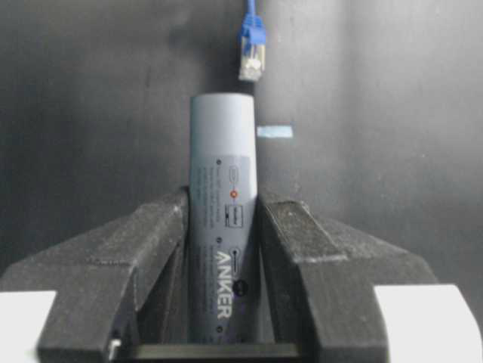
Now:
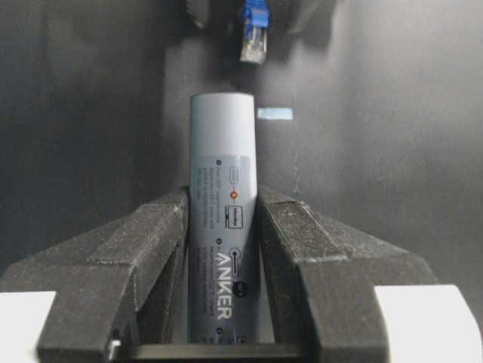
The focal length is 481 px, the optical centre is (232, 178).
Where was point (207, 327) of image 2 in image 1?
moved
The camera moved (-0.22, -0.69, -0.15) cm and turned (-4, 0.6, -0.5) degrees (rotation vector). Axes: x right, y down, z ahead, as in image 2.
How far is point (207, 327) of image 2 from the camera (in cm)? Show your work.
In image 1: it moved, so can't triangulate
Depth ≈ 13.2 cm
